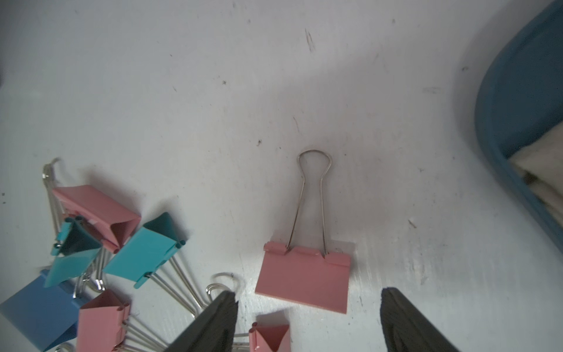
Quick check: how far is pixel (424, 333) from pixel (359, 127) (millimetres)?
84 millimetres
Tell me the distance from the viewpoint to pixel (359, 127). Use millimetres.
105 millimetres
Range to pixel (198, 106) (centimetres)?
12.2 centimetres
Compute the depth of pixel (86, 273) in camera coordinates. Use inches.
6.1 inches
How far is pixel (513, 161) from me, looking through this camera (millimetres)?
92 millimetres
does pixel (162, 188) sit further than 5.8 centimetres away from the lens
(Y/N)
Y
